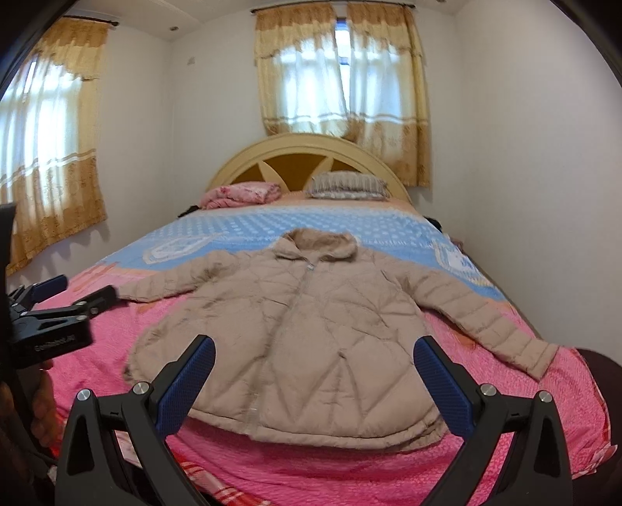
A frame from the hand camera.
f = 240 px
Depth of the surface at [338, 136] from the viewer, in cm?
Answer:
178.5 centimeters.
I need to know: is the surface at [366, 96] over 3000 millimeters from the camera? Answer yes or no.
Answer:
No.
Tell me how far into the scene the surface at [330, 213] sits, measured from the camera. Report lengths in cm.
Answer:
128.3 centimeters.
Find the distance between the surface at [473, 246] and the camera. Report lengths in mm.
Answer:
1838 millimeters.
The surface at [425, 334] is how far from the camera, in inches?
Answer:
13.6 inches.
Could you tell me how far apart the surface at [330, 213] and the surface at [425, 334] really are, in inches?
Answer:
40.3 inches.
